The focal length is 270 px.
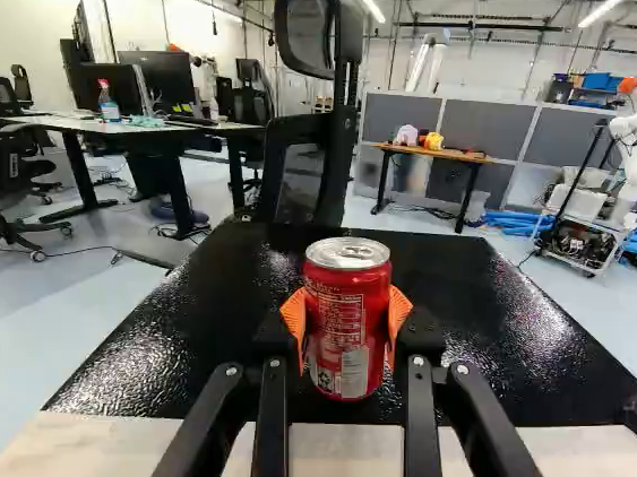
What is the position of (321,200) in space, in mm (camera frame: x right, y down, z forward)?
(11, -92, 674)

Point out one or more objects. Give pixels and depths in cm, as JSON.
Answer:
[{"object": "red can", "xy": [349, 348], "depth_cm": 16.9}]

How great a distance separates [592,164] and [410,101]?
5.771ft

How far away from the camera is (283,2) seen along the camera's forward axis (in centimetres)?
53.8

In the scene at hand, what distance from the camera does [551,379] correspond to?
0.203 metres

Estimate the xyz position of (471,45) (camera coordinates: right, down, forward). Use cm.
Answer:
(341.9, -431.5, 590.5)

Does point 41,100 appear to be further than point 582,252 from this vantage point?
Yes

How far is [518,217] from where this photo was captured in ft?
8.689

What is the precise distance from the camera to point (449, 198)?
9.852ft

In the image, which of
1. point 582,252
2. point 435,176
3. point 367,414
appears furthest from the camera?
point 435,176

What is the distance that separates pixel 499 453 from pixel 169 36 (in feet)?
27.761

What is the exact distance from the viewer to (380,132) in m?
3.031

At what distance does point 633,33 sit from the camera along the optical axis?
15.391 ft

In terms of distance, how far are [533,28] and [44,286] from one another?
8.534 metres

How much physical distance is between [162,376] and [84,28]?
15.351 ft

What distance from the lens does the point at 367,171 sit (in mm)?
3437

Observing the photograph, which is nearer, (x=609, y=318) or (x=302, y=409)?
(x=302, y=409)

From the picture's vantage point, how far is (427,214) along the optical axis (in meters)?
3.068
